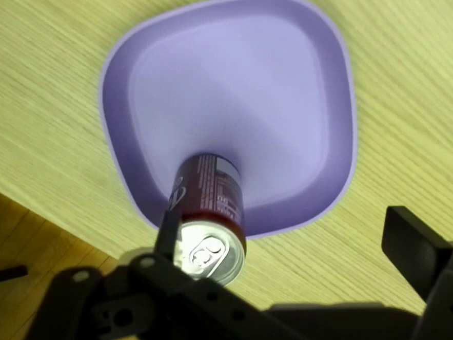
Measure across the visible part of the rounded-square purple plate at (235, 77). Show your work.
True span ≈ 18.6 cm
Opposite edges: (102, 119), (356, 119)
Span in pixels = 356 - 102 = 254 px
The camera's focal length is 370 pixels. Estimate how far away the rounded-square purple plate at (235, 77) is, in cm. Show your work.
Distance = focal length × true span / span in pixels = 370 × 18.6 / 254 = 27.1 cm
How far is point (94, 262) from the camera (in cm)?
128.8
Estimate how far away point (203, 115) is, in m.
0.302
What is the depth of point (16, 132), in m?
0.316
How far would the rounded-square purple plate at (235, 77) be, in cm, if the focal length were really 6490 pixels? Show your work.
Distance = focal length × true span / span in pixels = 6490 × 18.6 / 254 = 475.3 cm
